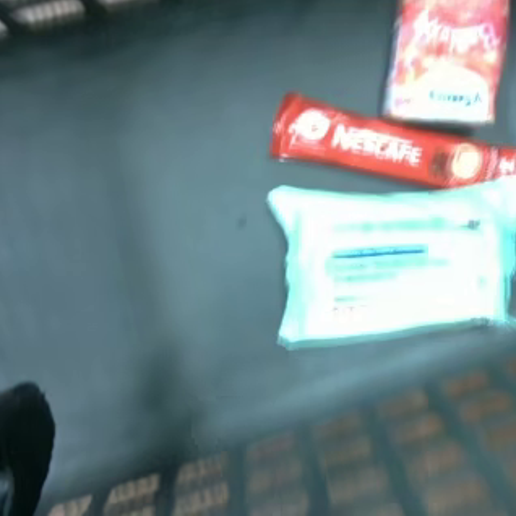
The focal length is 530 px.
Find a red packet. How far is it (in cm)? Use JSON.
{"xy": [451, 21], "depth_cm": 26.3}
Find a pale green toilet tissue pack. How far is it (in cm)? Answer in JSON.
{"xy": [401, 257], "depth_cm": 28.3}
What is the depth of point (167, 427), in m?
0.283
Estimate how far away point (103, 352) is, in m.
0.276
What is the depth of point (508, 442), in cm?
23.2
